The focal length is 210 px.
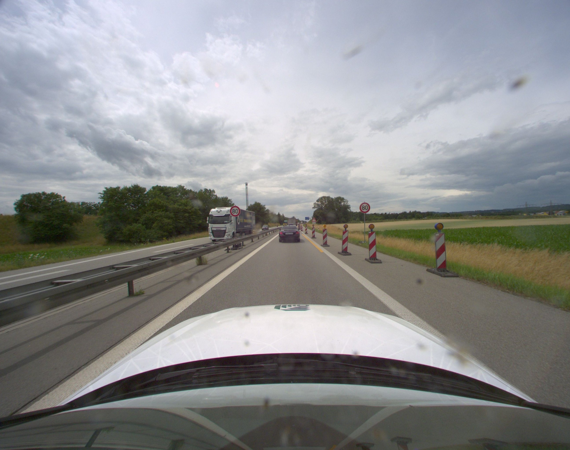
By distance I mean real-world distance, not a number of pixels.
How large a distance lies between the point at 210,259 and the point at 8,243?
69.0 meters

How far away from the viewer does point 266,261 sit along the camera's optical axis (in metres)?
8.82

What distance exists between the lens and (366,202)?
15.0m

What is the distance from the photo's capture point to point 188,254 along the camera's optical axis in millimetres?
7383

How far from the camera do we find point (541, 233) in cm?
2593

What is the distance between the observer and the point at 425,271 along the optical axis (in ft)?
21.2

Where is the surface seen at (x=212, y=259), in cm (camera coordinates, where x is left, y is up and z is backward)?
(380, -177, -1064)

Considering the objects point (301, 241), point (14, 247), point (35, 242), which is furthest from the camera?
point (35, 242)

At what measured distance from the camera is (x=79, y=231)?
59664mm

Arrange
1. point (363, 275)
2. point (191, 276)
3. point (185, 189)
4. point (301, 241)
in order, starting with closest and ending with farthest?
point (363, 275) → point (191, 276) → point (301, 241) → point (185, 189)

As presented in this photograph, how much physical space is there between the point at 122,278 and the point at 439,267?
8.13 metres

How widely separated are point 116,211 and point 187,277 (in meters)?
61.3

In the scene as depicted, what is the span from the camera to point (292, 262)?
8577mm

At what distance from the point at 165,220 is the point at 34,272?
4709 centimetres

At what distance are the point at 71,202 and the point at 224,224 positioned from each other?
190 ft

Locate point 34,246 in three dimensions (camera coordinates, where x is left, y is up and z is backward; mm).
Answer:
(54871, -4875, -46035)

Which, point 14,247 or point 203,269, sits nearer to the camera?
point 203,269

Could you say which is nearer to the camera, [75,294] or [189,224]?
[75,294]

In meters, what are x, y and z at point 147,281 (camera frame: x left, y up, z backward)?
(4.43, -1.80, -6.68)

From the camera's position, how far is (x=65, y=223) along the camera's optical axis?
2062 inches

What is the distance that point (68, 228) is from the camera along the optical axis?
5224 cm

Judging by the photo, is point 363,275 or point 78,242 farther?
point 78,242

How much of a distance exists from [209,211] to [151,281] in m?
71.3
